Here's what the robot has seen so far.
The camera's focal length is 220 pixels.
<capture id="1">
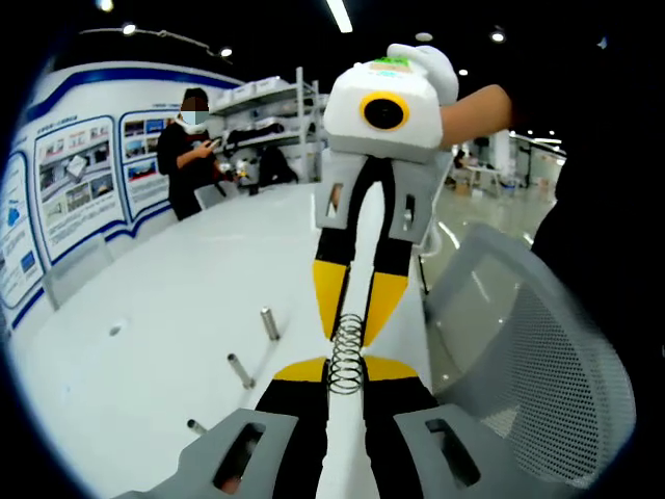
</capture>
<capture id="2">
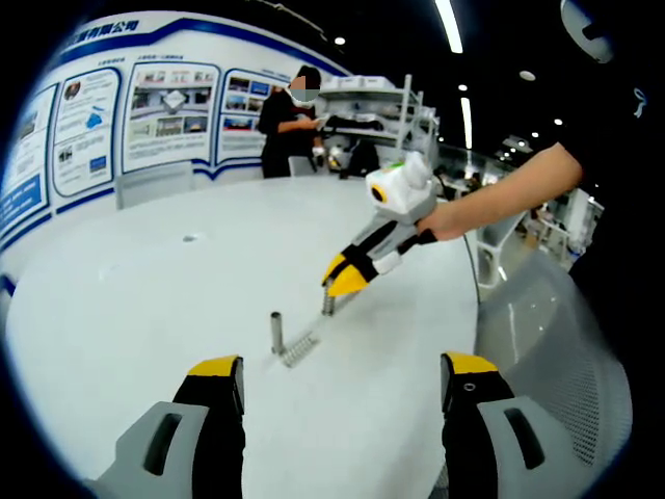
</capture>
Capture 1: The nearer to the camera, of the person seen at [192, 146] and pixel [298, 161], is the person seen at [192, 146].
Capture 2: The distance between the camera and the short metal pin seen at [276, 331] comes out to 8.2 in.
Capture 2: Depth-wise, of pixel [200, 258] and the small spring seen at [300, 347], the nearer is the small spring seen at [300, 347].
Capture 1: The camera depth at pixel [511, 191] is 149.2 in.
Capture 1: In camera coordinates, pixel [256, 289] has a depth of 16.4 in.
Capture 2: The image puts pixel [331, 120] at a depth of 92.7 in.
